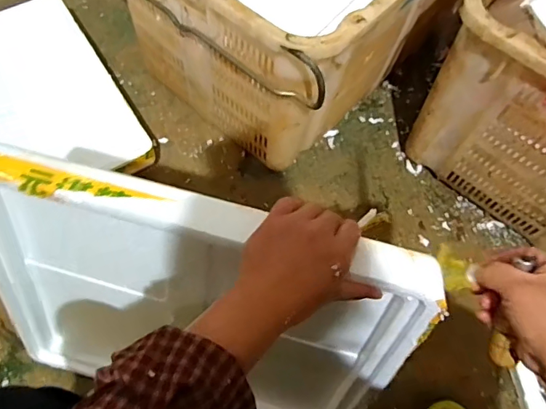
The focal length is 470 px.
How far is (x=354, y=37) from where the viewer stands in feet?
1.940

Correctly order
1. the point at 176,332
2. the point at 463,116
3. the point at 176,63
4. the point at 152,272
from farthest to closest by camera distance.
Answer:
the point at 176,63
the point at 463,116
the point at 152,272
the point at 176,332

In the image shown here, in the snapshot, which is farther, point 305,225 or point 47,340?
point 47,340

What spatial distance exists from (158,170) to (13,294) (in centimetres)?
36.8

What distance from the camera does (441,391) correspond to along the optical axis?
2.441ft

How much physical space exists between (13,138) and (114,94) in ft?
0.671

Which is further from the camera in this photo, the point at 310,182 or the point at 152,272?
the point at 310,182

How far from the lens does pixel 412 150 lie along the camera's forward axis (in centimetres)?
92.6

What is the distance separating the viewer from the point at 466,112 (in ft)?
2.510

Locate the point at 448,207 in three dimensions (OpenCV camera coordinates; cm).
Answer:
(33.1, 0.4, 92.4)

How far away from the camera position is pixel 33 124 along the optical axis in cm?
85.3

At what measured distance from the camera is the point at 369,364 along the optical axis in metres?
0.522

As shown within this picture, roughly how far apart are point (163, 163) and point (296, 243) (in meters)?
0.576

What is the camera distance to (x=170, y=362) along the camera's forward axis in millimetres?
306

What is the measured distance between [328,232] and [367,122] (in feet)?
2.151

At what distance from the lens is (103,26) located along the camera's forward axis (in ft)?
3.450

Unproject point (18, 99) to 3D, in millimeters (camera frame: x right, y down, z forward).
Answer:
(-486, -200, 869)

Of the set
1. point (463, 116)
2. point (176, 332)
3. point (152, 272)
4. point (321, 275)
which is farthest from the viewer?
point (463, 116)

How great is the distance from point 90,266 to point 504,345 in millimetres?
431

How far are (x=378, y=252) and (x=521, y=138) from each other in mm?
464

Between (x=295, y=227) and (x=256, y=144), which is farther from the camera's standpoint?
(x=256, y=144)

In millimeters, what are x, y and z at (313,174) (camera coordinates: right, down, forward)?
(76, -59, 918)

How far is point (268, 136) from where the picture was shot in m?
0.809
